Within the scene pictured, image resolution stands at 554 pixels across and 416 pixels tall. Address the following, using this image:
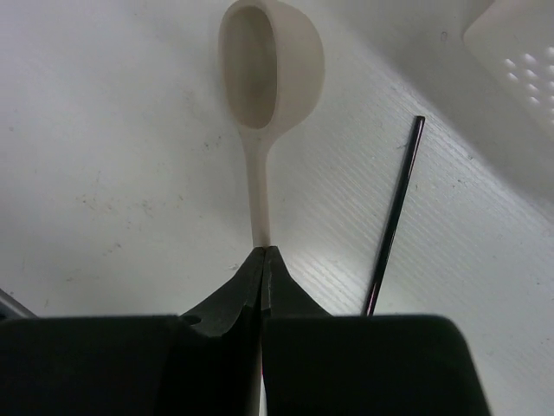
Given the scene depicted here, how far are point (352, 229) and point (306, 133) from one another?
0.050 metres

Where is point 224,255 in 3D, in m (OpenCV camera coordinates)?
(-0.028, 0.023, 0.177)

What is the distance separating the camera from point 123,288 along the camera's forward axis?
0.633 feet

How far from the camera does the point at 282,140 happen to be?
155 millimetres

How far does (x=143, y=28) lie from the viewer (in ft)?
0.488

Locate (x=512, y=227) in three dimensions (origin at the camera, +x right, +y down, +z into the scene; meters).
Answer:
(0.105, 0.008, 0.151)

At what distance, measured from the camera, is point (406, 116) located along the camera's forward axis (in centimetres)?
14.4

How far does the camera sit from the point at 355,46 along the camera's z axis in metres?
0.139

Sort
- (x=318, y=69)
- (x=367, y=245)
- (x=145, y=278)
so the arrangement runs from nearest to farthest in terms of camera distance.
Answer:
(x=318, y=69) < (x=367, y=245) < (x=145, y=278)

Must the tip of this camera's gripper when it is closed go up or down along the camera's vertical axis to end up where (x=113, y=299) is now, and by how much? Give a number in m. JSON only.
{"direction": "down", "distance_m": 0.032}

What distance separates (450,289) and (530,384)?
0.225ft

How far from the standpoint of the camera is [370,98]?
144 millimetres

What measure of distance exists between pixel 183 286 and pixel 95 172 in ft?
0.245

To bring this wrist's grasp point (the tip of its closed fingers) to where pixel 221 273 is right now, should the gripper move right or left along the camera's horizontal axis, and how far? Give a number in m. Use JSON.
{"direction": "left", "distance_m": 0.025}

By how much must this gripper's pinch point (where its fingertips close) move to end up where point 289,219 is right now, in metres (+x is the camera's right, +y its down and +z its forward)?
(0.010, -0.015, 0.017)

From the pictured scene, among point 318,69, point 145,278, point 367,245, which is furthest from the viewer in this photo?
point 145,278

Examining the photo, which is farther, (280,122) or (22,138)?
(22,138)

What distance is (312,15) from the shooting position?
0.138 m

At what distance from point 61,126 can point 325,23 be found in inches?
5.31

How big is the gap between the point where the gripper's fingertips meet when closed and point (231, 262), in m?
0.035

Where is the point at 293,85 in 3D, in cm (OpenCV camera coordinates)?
(0.6, -5.2, 14.3)

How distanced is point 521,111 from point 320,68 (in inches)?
3.27

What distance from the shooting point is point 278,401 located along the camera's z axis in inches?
1.13

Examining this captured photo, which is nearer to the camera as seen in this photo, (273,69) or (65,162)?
(273,69)

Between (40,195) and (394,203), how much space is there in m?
0.183

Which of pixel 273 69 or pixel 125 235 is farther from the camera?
pixel 125 235

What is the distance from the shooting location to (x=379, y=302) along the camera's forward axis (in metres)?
0.172
